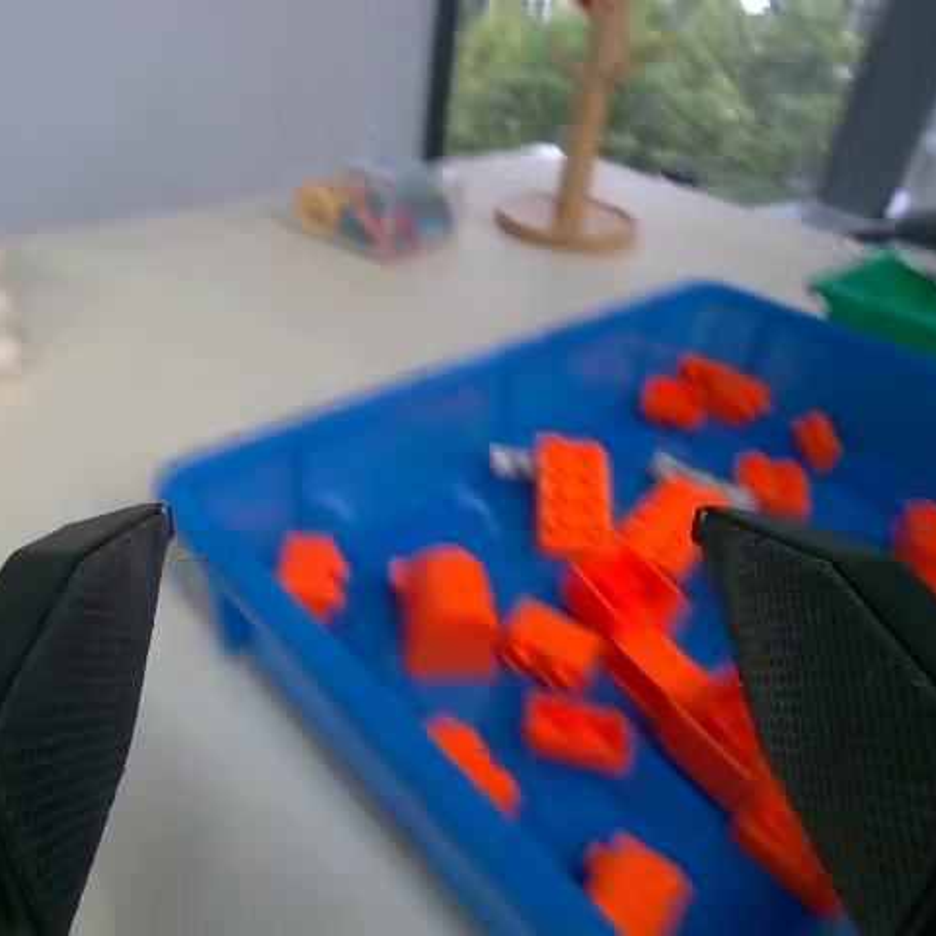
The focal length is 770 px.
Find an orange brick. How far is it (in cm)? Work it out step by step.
Pixel: (574, 468)
Opposite edges: (537, 495), (611, 495)
Size in the image = 611 - 537 = 74 px
Real size ≈ 3.3 cm
Depth = focal length * real size / size in the image = 770 * 3.3 / 74 = 34.3 cm
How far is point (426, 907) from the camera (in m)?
0.21
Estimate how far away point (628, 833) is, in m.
0.23
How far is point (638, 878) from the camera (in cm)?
20.1
